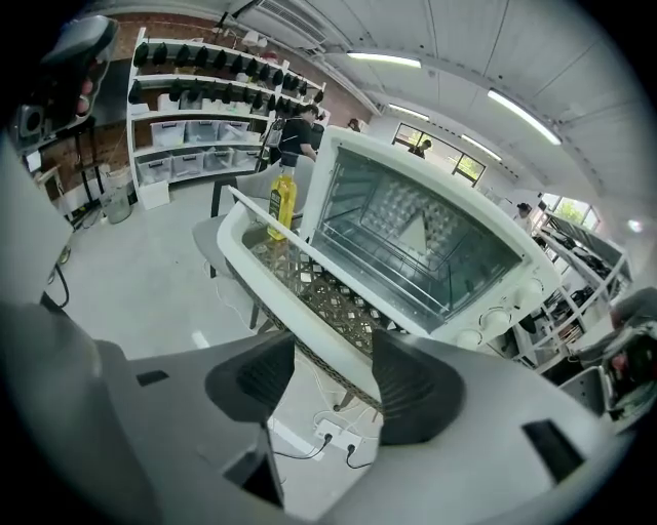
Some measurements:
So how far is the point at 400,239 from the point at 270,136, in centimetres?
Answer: 199.3
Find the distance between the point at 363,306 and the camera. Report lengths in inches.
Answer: 13.2
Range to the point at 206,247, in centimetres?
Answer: 54.3
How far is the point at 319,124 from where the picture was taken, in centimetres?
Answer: 282.7
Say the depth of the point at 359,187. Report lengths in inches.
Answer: 14.4
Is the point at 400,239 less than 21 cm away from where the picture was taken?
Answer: no
